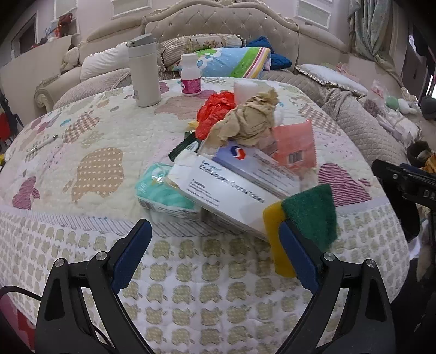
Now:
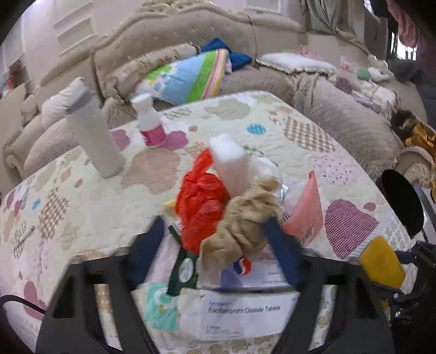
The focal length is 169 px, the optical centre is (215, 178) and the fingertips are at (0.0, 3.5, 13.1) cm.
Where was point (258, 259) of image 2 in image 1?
[252, 155]
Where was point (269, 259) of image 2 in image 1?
[261, 161]
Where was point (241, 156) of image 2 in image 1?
[255, 85]
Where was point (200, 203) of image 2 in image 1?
[218, 109]
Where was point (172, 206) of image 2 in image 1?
[193, 124]
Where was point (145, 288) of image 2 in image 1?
[147, 166]
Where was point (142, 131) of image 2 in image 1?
[183, 80]
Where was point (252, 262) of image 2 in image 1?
[246, 155]
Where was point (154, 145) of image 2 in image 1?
[189, 93]
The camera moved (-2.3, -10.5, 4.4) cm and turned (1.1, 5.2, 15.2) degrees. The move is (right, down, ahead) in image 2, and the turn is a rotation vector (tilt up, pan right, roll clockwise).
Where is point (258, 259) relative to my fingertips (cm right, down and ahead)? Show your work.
Same point in image 1: (252, 155)
Lens distortion: too large to triangulate
Estimated depth ≈ 14.1 cm
Right of the camera ≈ 4.0 cm
Down from the camera ≈ 7.7 cm
From the fingertips = (right, down, depth) - fingertips = (4.0, 7.7, 14.1) - (0.0, 3.5, 13.1) = (4.0, 4.2, 1.0) cm
Between the fingers? no
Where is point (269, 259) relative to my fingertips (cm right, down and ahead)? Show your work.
Same point in image 1: (261, 161)
Lens distortion: too large to triangulate
Estimated depth ≈ 14.3 cm
Right of the camera ≈ 5.1 cm
Down from the camera ≈ 7.9 cm
From the fingertips = (right, down, depth) - fingertips = (5.1, 7.9, 14.3) - (0.0, 3.5, 13.1) = (5.1, 4.4, 1.2) cm
Between the fingers? no
